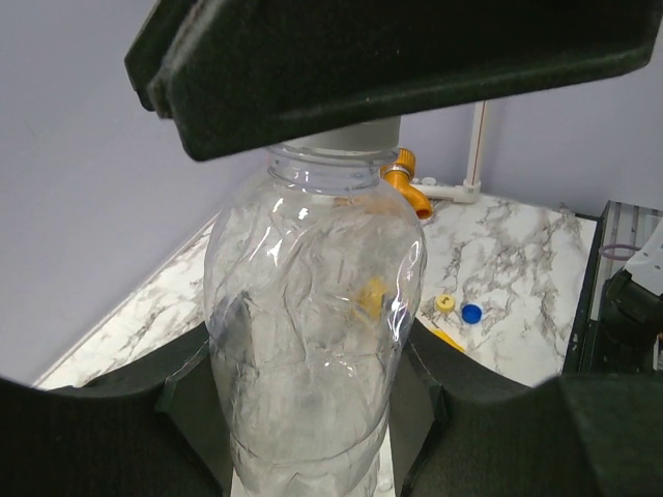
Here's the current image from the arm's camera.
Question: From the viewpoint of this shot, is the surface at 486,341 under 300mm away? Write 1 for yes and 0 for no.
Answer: 0

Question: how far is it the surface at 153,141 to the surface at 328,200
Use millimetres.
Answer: roughly 742mm

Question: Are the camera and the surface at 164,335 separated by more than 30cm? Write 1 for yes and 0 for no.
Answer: 1

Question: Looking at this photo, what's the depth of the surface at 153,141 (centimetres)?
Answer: Roughly 72.7cm from the viewpoint.

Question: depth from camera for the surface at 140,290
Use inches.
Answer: Approximately 30.4in.

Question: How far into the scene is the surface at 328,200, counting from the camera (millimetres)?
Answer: 88mm.

